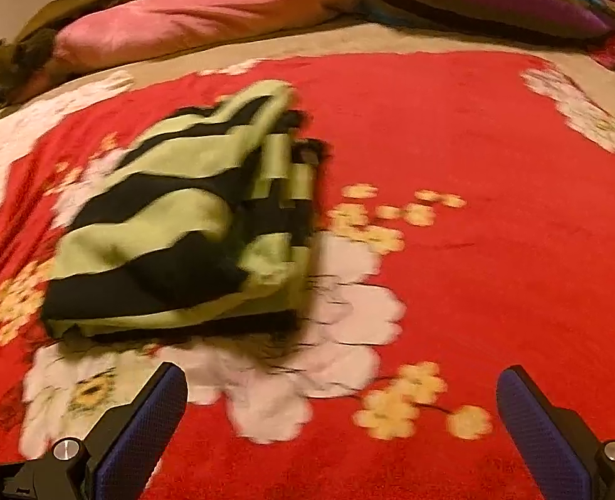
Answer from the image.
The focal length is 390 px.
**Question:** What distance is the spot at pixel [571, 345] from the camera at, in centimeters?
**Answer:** 18.3 cm

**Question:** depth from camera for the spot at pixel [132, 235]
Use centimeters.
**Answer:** 23.6 cm

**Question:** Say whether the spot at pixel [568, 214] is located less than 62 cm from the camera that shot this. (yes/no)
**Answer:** yes

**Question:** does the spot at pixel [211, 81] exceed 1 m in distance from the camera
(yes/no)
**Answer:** no

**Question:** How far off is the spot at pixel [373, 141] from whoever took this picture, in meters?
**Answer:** 0.373 m

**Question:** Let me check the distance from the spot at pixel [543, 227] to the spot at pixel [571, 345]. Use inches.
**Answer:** 4.3 in

